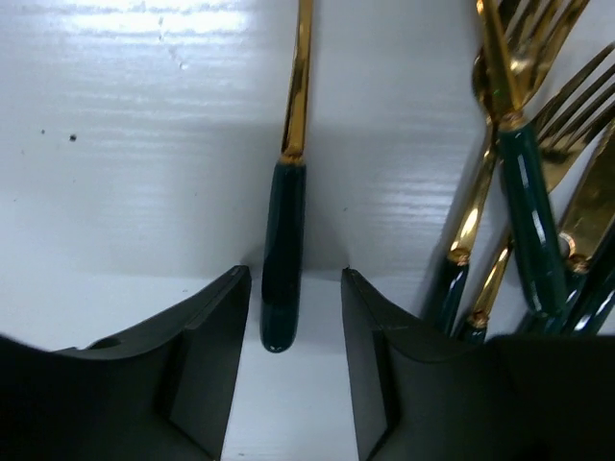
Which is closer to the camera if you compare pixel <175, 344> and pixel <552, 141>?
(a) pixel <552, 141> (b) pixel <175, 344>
b
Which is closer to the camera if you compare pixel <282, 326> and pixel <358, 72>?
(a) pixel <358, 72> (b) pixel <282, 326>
a
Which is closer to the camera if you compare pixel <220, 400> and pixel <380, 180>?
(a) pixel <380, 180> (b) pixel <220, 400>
b
